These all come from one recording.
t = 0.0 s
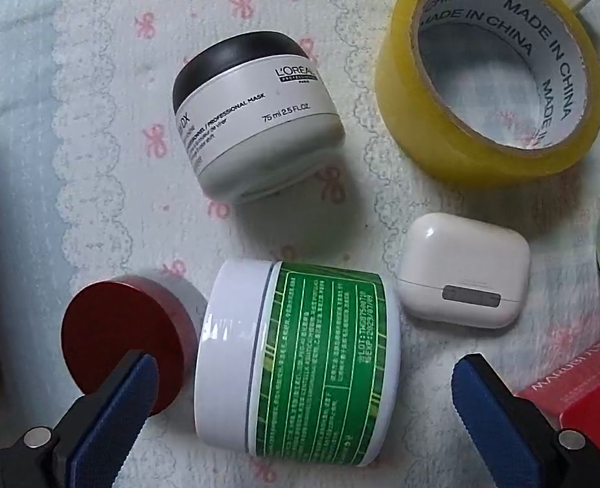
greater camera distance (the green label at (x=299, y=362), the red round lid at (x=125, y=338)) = red round lid
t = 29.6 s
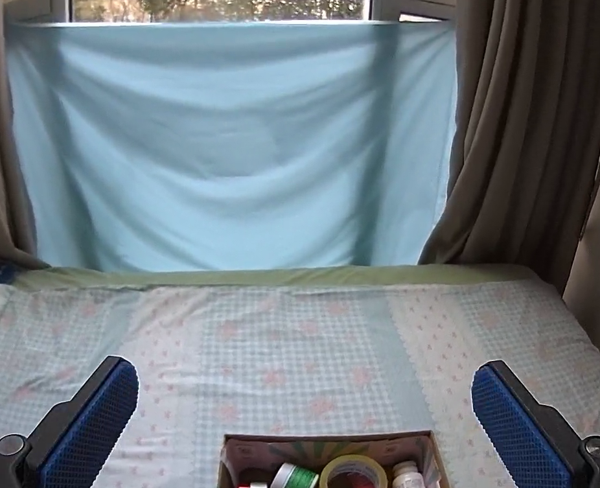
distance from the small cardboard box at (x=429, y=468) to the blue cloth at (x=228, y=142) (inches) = 35.8
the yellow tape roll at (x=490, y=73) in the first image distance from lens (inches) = 6.3
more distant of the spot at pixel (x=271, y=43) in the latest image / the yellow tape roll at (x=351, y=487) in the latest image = spot at pixel (x=271, y=43) in the latest image
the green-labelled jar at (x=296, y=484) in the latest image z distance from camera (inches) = 19.4
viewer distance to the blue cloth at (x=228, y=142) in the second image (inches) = 41.5
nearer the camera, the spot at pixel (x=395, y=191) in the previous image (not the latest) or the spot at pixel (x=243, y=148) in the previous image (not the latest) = spot at pixel (x=243, y=148) in the previous image (not the latest)
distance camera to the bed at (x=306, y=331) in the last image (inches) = 33.4
